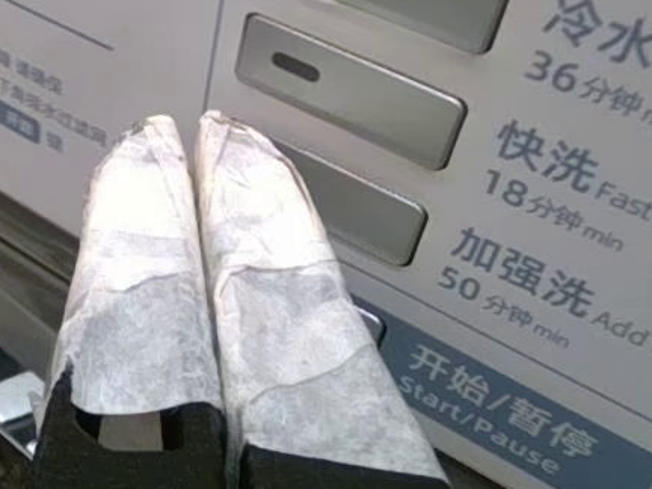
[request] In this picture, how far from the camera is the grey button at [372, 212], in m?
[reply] 0.15m.
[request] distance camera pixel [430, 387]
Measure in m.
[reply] 0.17m.
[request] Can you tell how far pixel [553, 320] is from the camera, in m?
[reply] 0.15m.
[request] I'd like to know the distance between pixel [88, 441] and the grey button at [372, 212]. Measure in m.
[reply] 0.08m.
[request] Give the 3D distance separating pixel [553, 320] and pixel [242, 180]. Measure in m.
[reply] 0.05m.
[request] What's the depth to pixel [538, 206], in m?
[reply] 0.14m.
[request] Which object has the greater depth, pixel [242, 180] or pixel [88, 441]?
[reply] Pixel [242, 180].
